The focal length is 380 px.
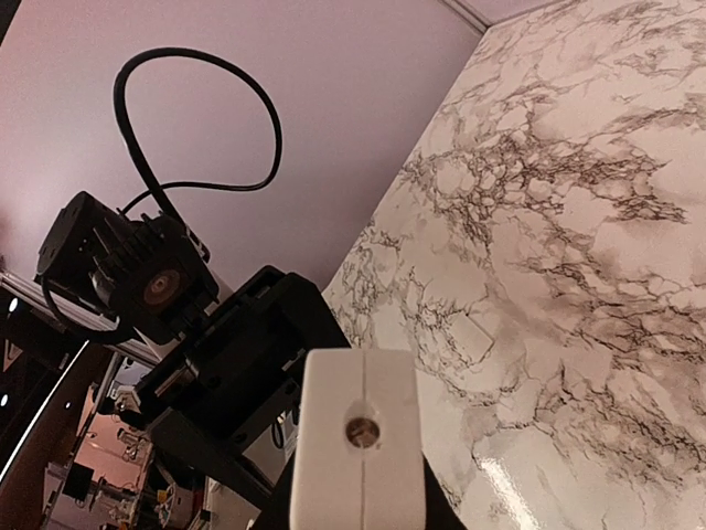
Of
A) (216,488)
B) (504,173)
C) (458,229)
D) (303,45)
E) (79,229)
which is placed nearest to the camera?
(79,229)

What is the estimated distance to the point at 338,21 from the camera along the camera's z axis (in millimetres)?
642

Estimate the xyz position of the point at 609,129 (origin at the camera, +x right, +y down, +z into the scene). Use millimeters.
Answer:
(241, -121, 274)

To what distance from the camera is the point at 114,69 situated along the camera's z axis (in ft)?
1.91

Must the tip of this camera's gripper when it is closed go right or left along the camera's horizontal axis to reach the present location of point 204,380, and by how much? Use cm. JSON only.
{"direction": "left", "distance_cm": 6.6}

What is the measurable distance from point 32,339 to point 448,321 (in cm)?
103.0

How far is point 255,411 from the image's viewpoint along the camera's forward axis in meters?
0.19

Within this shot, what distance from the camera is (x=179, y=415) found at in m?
0.14

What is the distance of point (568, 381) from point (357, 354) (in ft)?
0.75

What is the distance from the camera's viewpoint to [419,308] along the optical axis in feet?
1.41

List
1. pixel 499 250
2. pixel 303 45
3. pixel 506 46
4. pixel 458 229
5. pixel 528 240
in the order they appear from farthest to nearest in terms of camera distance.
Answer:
pixel 303 45 > pixel 506 46 > pixel 458 229 > pixel 499 250 > pixel 528 240

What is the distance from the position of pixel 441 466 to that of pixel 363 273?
37.8 centimetres

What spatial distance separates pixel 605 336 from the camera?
8.28 inches

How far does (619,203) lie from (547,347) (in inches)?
4.96

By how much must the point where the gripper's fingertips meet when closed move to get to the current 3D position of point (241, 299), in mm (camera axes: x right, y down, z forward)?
(-53, -33, 88)

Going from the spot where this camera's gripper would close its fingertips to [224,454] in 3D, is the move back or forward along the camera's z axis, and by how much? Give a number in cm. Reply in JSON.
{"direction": "forward", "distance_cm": 5.1}

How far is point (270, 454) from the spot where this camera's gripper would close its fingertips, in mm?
582

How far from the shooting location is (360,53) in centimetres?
66.9

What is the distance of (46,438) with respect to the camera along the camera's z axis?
340.2cm

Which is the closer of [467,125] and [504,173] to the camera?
[504,173]

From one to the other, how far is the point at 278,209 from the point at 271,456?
46.0 centimetres

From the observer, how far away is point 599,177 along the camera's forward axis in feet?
0.88

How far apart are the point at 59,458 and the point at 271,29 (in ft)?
16.81

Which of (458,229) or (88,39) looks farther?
(88,39)

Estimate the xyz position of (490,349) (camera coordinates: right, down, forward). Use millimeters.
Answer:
(125, 74, 304)

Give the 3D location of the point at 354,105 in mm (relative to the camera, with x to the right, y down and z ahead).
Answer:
(20, -304, 697)

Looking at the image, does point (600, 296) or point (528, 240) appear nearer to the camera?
point (600, 296)
